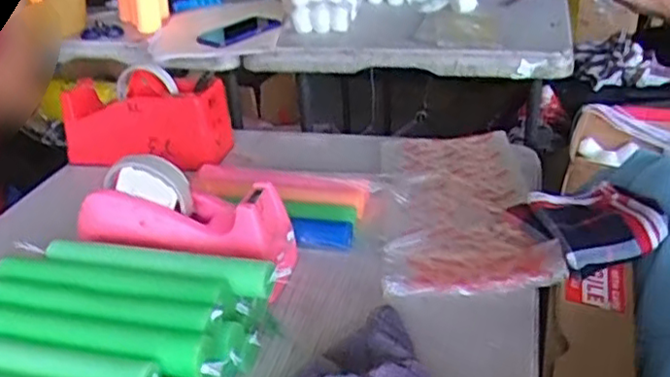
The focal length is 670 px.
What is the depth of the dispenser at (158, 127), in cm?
83.4
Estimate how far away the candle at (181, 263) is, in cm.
52.4
